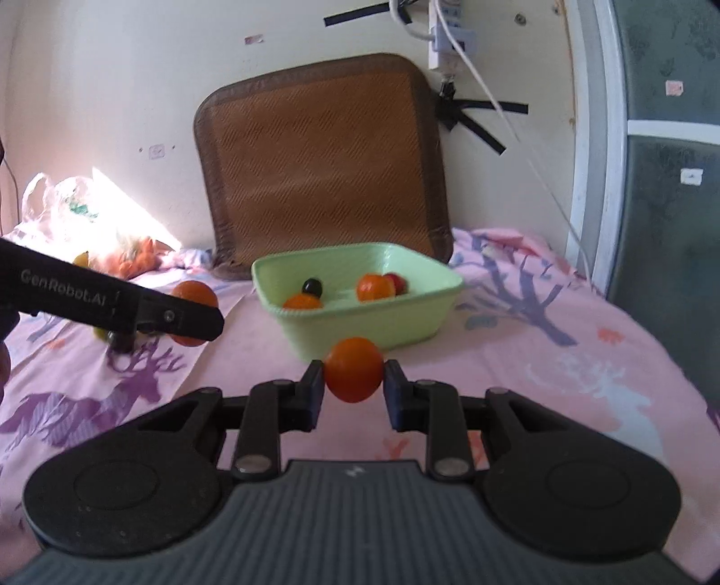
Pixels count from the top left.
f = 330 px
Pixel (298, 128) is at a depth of 18.4 inches.
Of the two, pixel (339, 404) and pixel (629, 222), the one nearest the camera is pixel (339, 404).
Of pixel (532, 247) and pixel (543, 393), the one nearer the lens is pixel (543, 393).
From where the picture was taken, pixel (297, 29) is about 16.3 inches away.
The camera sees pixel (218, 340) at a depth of 11.5 inches.
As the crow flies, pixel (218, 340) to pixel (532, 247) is 18.5 inches.
